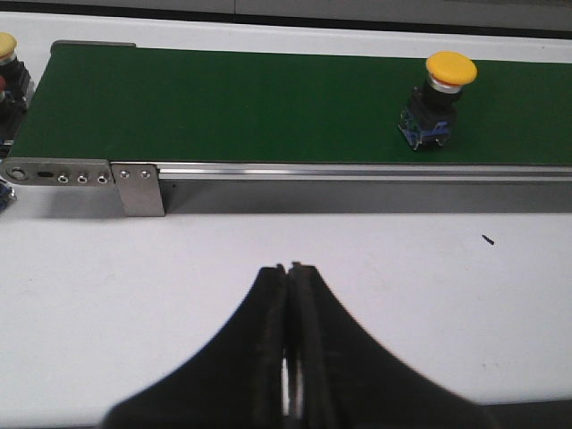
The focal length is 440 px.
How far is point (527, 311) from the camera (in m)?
0.368
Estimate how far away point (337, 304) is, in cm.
9.7
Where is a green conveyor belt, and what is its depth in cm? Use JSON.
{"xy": [113, 103], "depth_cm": 37.9}
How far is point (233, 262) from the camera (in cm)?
37.2
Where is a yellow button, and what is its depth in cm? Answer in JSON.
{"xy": [450, 67], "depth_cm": 34.3}
